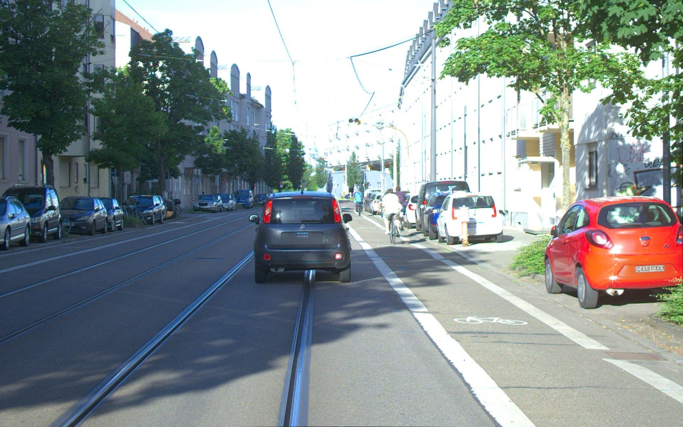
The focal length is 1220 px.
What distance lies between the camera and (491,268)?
2476cm

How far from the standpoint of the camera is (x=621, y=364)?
11.2m

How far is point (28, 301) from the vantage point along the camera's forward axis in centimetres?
1648

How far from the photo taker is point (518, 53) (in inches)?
864

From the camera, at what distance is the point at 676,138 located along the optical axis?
25111mm

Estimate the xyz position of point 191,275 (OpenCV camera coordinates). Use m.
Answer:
(-2.57, 1.15, 21.26)

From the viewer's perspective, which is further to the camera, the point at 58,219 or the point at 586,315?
the point at 58,219

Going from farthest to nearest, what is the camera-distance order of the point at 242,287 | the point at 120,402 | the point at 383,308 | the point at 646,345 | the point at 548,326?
the point at 242,287, the point at 383,308, the point at 548,326, the point at 646,345, the point at 120,402

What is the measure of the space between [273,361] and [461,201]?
80.5 feet

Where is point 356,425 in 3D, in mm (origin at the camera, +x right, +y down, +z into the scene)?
(113, 1388, 7881)

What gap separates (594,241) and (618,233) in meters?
0.42

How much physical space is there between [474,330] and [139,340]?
12.5ft

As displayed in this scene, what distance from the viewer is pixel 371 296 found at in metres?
17.3

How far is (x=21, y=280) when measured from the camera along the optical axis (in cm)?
2006

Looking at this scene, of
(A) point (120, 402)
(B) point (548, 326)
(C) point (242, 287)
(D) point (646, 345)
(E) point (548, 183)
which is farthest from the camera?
(E) point (548, 183)

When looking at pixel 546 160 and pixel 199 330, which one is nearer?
pixel 199 330

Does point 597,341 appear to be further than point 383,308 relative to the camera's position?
No

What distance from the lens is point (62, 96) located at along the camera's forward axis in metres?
44.2

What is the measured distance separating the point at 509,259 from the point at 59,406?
19119mm

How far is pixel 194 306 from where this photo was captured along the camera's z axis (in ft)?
51.4

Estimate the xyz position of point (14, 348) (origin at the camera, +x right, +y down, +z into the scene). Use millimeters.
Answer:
(-3091, 1311, 11587)

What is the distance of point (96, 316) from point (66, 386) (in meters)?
5.18

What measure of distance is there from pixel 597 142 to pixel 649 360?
75.6 ft
